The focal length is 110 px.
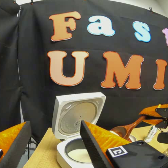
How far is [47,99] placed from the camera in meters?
0.86

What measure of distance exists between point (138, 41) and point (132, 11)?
15.07 inches

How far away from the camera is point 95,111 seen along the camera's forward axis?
45.2 centimetres

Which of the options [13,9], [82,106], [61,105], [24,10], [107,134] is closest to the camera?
[107,134]

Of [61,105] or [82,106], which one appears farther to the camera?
[82,106]

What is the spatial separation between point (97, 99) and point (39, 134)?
875 millimetres

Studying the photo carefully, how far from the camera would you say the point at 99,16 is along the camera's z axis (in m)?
0.77

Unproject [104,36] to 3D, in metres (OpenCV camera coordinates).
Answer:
(0.192, -0.429, 0.789)

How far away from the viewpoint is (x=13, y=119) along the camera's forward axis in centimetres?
72.3

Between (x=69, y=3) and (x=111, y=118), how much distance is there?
1.24 meters

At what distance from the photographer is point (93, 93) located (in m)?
0.43

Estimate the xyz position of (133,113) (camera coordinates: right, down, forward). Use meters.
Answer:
(0.452, 0.292, 0.851)

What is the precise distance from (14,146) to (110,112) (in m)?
0.85

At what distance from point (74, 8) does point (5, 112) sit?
1181 millimetres

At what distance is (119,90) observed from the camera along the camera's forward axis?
32.76 inches

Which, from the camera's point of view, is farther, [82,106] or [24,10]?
[24,10]

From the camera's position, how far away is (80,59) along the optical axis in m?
0.80

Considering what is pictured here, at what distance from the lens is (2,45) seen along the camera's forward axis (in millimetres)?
578

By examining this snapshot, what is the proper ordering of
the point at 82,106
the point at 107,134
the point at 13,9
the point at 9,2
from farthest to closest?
1. the point at 13,9
2. the point at 9,2
3. the point at 82,106
4. the point at 107,134

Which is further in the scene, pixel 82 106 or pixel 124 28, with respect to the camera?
pixel 124 28

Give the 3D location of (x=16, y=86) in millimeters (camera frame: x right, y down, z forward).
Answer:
(-570, 27, 793)

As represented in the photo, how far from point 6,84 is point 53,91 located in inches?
15.12

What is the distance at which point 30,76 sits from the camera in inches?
32.70
